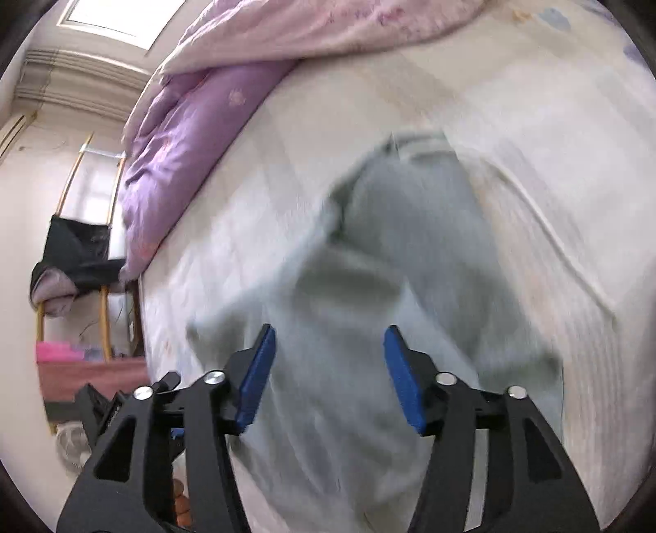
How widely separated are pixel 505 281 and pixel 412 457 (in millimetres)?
170

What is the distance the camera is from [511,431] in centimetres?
4.1

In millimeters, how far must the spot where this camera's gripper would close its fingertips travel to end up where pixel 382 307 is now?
76

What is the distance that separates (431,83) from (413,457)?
378 mm

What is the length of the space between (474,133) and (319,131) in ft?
0.636

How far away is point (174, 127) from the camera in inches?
19.23

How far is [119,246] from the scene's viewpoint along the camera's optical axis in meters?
1.278

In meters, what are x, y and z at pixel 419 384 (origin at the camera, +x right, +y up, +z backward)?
(0.028, -0.035, -0.067)

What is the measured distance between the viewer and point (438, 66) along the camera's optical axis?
0.666ft

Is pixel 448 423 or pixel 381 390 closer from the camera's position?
pixel 448 423

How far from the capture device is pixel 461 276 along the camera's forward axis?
0.163 m

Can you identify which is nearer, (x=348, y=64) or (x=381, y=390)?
(x=381, y=390)

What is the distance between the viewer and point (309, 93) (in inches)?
12.47

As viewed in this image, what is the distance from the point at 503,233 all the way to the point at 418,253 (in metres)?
0.077

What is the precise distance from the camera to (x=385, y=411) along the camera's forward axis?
18.5 cm

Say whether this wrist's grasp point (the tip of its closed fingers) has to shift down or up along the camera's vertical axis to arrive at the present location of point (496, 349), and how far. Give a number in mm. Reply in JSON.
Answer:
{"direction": "down", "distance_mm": 26}

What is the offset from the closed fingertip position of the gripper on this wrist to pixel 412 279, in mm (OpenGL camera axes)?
(61, 28, -52)

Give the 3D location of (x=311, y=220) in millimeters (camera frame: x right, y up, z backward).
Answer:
(-19, 53, -287)

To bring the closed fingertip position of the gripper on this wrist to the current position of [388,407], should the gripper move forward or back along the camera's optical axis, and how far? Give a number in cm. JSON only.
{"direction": "forward", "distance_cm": 5.5}

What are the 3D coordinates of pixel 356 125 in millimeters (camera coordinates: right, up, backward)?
(33, 168, -264)

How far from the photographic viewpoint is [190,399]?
0.192 ft

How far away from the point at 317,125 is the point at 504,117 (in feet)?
0.754

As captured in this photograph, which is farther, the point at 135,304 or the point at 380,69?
the point at 135,304

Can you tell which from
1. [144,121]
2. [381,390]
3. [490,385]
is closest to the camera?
[490,385]

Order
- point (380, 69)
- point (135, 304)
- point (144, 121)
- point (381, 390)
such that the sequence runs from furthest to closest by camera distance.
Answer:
point (135, 304) → point (144, 121) → point (380, 69) → point (381, 390)

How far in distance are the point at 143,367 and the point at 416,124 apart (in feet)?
5.004

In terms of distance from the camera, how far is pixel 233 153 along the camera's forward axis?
0.421 metres
